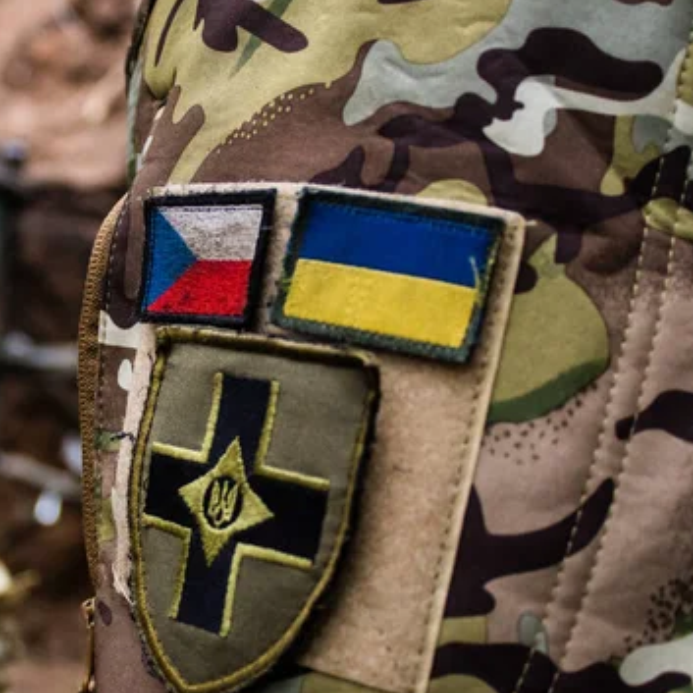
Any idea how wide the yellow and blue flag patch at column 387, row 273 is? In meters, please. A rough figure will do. 0.05 m.
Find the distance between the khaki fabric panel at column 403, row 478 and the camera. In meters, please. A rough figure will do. 0.38 m.
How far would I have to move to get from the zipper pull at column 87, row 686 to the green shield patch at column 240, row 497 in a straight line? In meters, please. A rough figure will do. 0.09 m.
